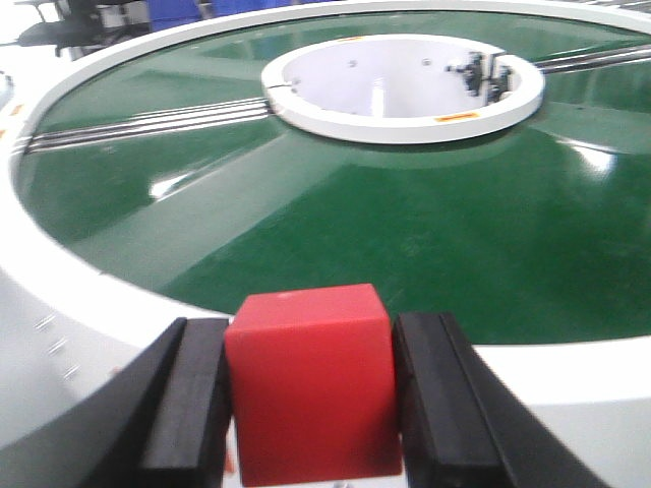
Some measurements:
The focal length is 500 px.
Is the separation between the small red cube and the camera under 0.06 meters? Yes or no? No.
